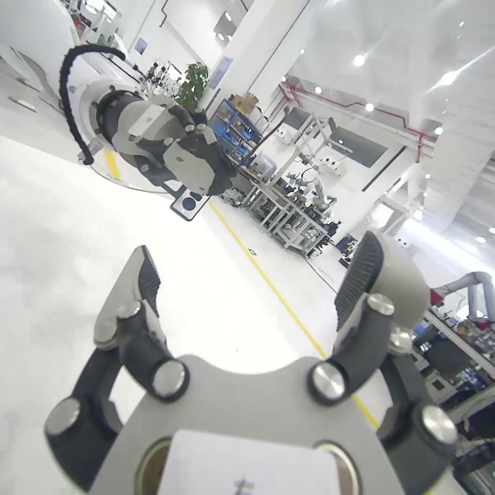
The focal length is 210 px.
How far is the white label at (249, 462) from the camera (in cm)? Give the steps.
Actual size ≈ 3.4 cm
Endpoints: (166, 462), (335, 462)
Apparent size = 335 − 166 = 169 px
Distance from the camera = focal length × actual size ÷ apparent size = 210 × 3.4 ÷ 169 = 4.2 cm
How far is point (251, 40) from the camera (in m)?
4.151
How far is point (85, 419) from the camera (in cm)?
5.5
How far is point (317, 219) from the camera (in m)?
4.198
